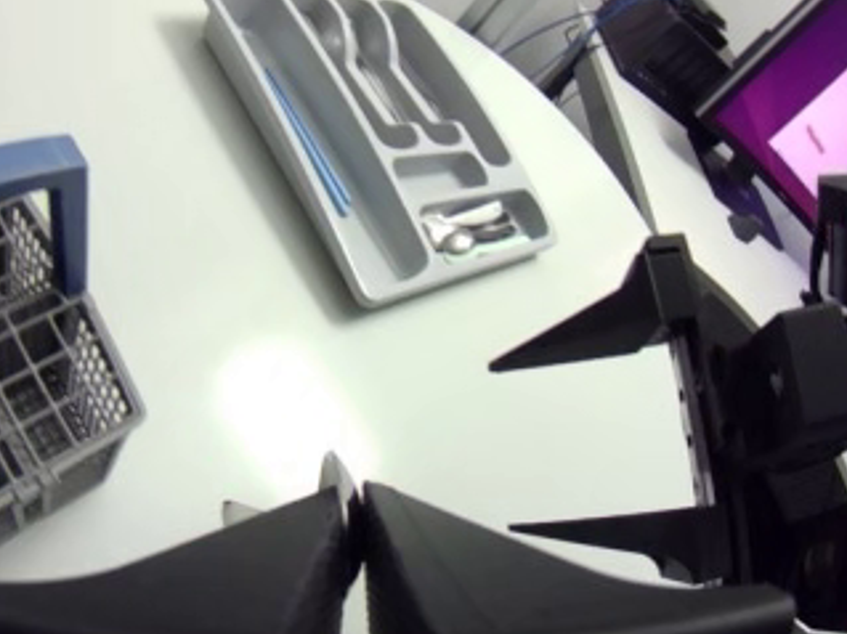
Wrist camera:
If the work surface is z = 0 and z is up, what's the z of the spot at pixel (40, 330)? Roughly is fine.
Approximately 12 cm.
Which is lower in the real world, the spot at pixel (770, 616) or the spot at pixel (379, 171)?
The spot at pixel (379, 171).
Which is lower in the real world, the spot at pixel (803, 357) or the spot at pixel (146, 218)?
The spot at pixel (146, 218).
